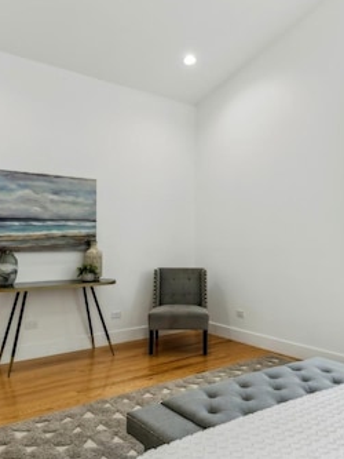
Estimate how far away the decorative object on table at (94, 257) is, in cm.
439.8
